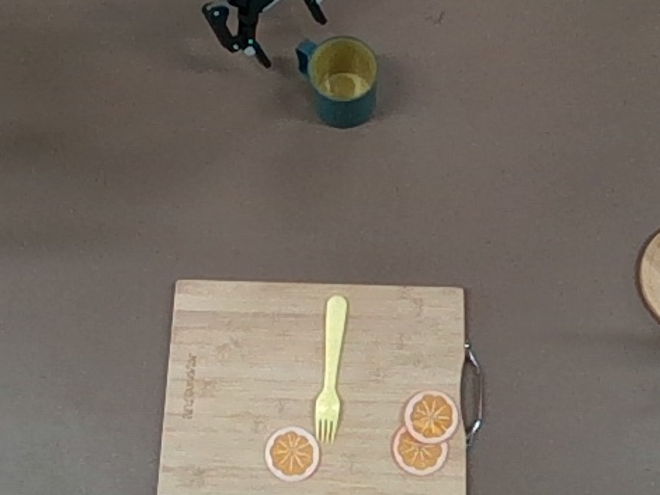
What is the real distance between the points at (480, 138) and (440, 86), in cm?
8.4
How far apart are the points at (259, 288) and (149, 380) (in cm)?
15.9
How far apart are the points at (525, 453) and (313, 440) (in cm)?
23.1
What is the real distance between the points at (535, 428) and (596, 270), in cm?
19.3
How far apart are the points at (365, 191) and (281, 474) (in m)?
0.334
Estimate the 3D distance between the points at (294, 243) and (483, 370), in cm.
26.0
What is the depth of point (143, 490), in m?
1.000
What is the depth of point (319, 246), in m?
1.094
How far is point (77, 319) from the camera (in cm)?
106.9
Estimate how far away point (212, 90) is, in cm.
116.3
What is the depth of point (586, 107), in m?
1.147
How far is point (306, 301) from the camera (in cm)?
105.2
